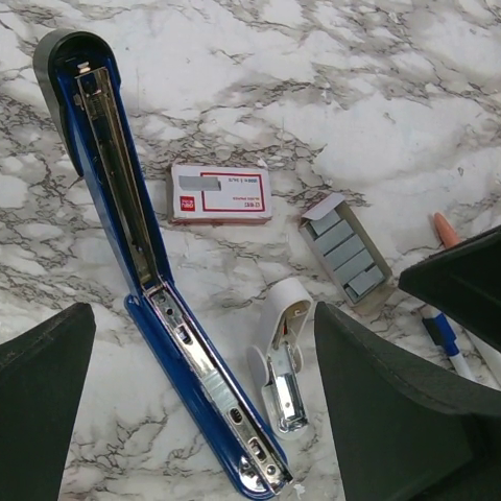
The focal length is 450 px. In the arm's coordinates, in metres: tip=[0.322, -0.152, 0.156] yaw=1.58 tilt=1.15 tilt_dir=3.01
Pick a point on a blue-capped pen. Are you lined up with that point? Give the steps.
Blue-capped pen: at (436, 333)
Where the gripper would land if it went straight down: (141, 341)
Error right in the image: about 0.217 m
Error up in the image: about 0.010 m
Image right, in the arm's axes = (cos(yaw), sin(yaw)) = (cos(1.58), sin(1.58)) = (-0.009, 1.000)
Image up, in the arm's axes = (-sin(yaw), cos(yaw)) = (-1.000, -0.009)
Move = error right * image right + error up * image up = 0.217 * (-0.009, 1.000) + 0.010 * (-1.000, -0.009) = (-0.012, 0.217) m
Target = tip + move = (0.322, -0.152) + (-0.012, 0.217) = (0.310, 0.065) m
Distance to move = sqrt((-0.012)^2 + 0.217^2) = 0.217 m
Lined up (within 0.02 m)? 0.217 >= 0.02, so no
